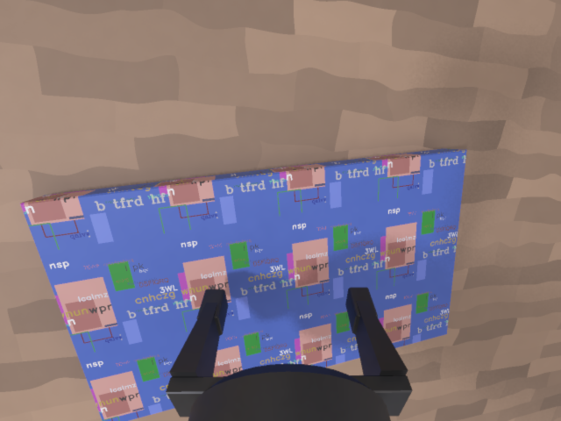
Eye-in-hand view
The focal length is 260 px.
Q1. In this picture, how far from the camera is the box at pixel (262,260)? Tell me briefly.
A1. Roughly 0.164 m from the viewpoint.

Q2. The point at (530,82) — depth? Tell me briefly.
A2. Somewhere near 0.198 m.

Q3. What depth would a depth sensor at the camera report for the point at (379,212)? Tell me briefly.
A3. 0.174 m from the camera.

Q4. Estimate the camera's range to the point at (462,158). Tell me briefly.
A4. It's about 0.177 m away.

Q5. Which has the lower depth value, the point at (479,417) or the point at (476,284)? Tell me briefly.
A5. The point at (476,284), I think.

